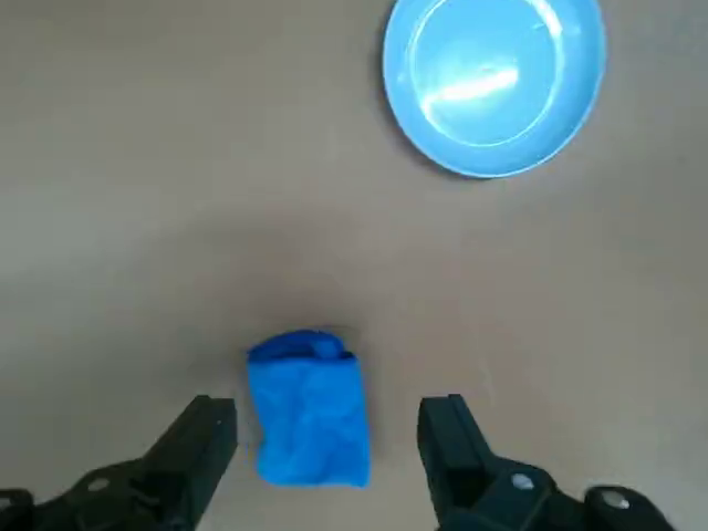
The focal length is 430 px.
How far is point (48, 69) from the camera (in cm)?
36.4
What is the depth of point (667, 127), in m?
0.420
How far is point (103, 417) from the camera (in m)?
0.434
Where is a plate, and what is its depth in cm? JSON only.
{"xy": [495, 80], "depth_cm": 39.2}
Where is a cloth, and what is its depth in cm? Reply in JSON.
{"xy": [309, 408], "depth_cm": 41.0}
